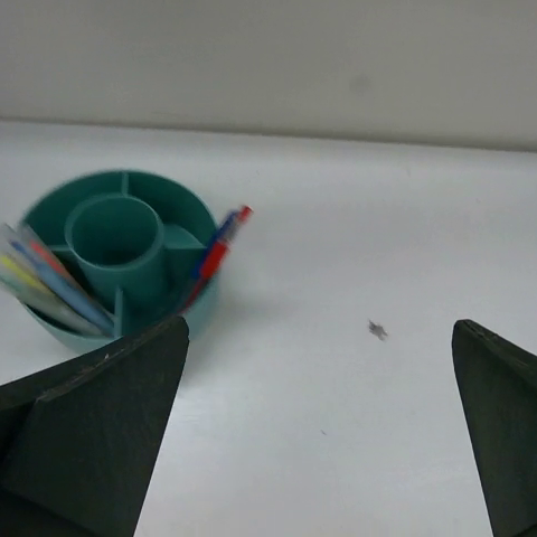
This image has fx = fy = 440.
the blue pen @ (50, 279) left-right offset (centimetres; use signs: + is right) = -19
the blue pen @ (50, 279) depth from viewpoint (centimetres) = 30
